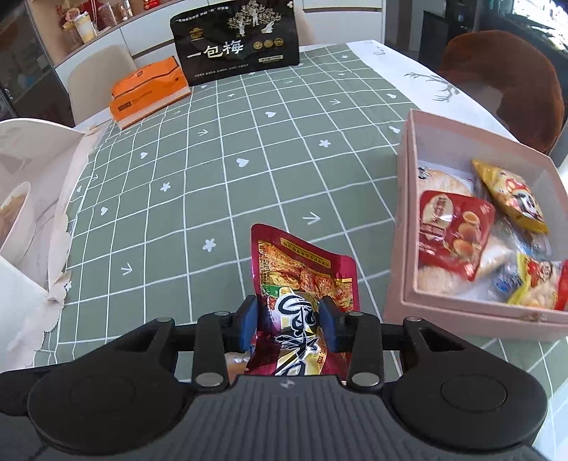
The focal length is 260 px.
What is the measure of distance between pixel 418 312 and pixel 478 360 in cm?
10.2

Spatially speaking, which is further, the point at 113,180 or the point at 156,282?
the point at 113,180

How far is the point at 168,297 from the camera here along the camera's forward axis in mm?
221

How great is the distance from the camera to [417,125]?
0.765 feet

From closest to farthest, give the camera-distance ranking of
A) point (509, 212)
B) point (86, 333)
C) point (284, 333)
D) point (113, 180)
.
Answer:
1. point (284, 333)
2. point (509, 212)
3. point (86, 333)
4. point (113, 180)

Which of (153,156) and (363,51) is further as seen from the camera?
(363,51)

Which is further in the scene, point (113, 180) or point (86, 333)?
point (113, 180)

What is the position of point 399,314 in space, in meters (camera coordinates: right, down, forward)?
(0.075, 0.051, 0.162)

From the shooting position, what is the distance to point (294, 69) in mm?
433

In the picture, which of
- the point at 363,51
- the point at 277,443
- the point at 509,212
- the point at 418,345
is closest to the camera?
the point at 277,443

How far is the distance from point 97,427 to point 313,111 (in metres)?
0.39

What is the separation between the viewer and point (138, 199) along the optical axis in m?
0.29

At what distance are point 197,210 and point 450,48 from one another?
105.7 cm

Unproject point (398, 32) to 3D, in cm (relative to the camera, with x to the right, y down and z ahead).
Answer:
(126.8, -235.8, 212.4)

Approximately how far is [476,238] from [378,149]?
0.16 m

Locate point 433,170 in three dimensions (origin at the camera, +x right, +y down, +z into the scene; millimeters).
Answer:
(151, -72, 238)

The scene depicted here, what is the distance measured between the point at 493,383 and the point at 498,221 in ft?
0.73

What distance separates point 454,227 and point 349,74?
1.178 ft

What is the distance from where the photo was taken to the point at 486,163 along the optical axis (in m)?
0.23

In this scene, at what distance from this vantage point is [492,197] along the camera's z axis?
8.30 inches

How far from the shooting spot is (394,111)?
330mm

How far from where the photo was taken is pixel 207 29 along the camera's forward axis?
36.5cm

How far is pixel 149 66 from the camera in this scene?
14.33 inches
